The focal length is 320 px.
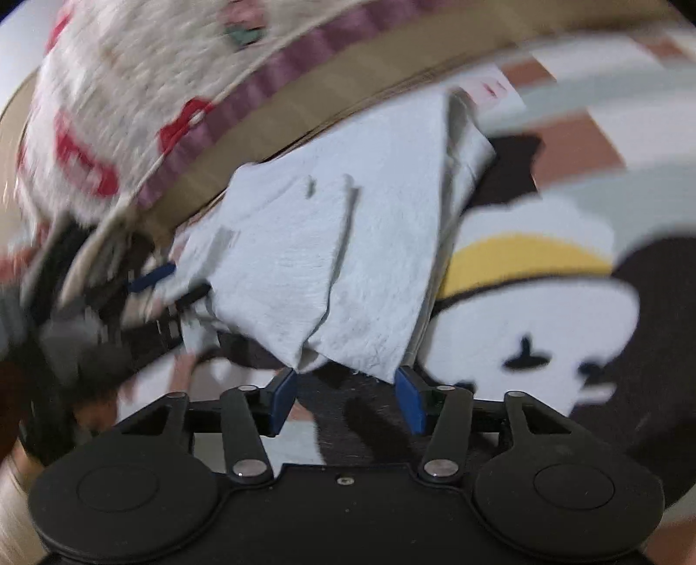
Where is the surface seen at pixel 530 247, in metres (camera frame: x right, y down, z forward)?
(0.101, -0.028, 0.153)

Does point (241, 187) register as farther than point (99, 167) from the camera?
No

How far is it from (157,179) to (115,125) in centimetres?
14.5

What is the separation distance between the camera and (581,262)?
0.428 ft

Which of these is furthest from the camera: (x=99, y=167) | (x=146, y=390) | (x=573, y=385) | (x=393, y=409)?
(x=99, y=167)

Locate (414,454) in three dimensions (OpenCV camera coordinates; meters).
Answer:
(0.033, 0.074, 0.140)

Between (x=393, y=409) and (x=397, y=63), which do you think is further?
(x=397, y=63)

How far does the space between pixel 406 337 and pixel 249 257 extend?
0.190 meters

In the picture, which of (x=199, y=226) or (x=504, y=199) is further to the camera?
(x=199, y=226)

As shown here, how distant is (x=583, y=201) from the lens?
0.465ft

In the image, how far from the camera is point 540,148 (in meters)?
0.175

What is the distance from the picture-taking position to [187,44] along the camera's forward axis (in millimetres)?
293

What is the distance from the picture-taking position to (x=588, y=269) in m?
0.127

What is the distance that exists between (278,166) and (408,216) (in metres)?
0.223

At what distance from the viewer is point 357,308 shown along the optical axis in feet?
0.630

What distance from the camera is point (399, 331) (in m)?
0.168

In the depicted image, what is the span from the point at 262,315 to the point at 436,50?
355mm

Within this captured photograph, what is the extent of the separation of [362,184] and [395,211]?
0.167 feet

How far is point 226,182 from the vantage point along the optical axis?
20.90 inches

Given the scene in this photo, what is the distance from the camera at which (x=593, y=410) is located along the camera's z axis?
9.9 centimetres

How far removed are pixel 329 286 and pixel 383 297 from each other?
0.138ft

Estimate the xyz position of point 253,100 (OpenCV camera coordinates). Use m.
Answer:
(-0.128, -0.280, 0.379)

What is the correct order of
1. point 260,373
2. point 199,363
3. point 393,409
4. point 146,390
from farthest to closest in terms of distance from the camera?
point 146,390 → point 199,363 → point 260,373 → point 393,409
